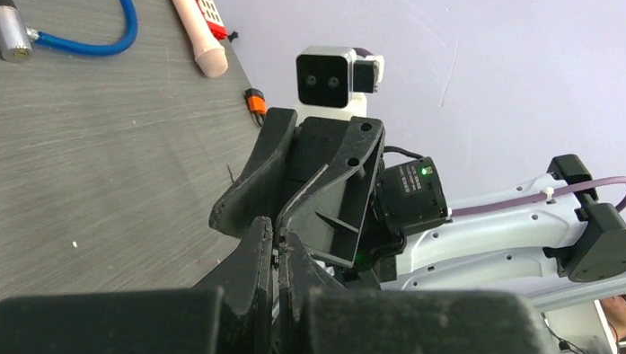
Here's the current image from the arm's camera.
Query: What's the distance from my viewpoint to the point at (282,138) (centimetres)? Roughly is fine.
Result: 26 cm
Query: Which sits in front relative to the camera, the point at (82,231) or the point at (599,170)?
Result: The point at (82,231)
Query: If I'm looking through this camera, how far away is the point at (81,237) (centimetres)? Roughly is fine.
Result: 32 cm
